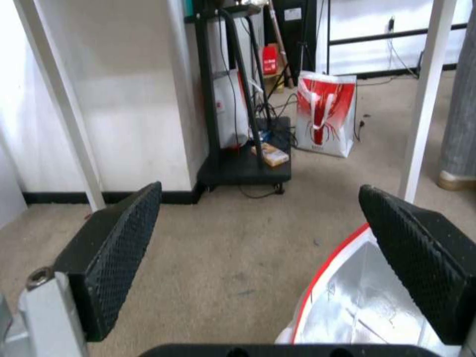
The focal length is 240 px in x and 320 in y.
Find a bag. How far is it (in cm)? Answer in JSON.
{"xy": [326, 97], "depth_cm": 119.3}
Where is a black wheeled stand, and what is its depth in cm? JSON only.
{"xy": [227, 166], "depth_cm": 112.6}
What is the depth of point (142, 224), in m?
0.099
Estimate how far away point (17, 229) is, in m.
1.072
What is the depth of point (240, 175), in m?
1.054
